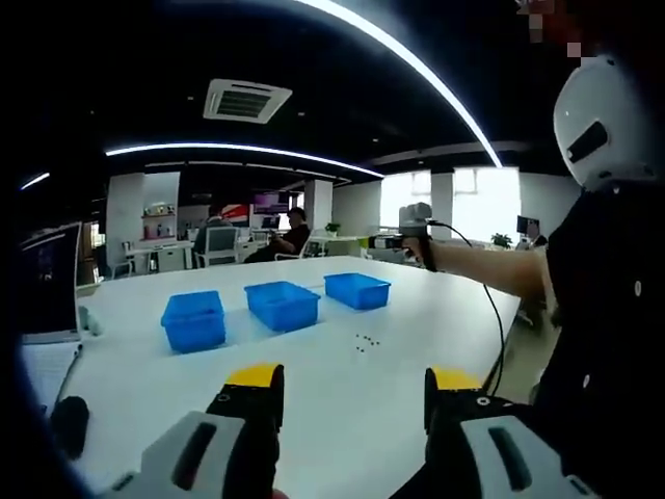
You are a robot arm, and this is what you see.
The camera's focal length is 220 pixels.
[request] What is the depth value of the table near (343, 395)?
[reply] 23.5 cm, roughly.
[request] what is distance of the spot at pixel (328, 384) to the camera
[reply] 25.4 cm from the camera.
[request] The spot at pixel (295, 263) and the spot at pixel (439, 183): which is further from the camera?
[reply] The farther one is the spot at pixel (439, 183).
